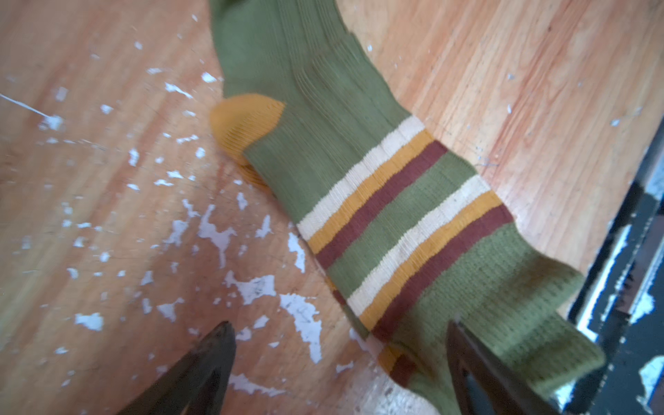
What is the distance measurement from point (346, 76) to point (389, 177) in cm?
6.2

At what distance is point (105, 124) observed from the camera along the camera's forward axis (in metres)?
0.168

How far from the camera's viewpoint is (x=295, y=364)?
130 mm

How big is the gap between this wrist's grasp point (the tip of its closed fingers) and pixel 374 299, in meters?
0.035

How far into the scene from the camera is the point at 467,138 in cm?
13.8

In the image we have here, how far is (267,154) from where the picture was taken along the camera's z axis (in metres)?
0.127

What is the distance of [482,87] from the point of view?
0.462 feet

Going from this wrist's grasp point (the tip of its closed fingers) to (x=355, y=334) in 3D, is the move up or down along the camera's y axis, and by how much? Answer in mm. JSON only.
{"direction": "down", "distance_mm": 19}

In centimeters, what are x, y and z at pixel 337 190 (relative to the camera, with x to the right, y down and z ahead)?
(0.1, -0.5, 13.3)

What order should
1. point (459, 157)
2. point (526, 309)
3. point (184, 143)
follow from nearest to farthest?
point (526, 309) < point (459, 157) < point (184, 143)

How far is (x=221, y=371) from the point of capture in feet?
0.282

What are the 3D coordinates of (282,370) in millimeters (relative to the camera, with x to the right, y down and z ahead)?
(-30, 89, 130)

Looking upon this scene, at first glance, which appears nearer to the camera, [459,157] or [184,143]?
[459,157]

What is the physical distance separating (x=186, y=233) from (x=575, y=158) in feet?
0.764

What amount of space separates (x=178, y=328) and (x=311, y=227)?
0.329 feet

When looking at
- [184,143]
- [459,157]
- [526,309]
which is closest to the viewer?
[526,309]

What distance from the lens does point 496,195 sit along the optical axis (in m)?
0.125

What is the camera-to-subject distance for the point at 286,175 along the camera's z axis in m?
0.127

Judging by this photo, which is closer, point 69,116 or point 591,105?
point 591,105

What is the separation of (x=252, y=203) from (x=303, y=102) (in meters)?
0.066

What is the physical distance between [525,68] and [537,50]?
0.044ft

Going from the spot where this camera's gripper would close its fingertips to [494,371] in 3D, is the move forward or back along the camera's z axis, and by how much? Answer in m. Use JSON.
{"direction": "back", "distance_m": 0.026}

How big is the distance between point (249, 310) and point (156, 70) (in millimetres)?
173

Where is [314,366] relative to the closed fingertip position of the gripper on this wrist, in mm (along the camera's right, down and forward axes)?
(-11, 35, 35)

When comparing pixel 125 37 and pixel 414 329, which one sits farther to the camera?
pixel 125 37

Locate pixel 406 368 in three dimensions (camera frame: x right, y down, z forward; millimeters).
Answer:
(35, 80, 119)

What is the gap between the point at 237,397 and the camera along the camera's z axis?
13.1 cm
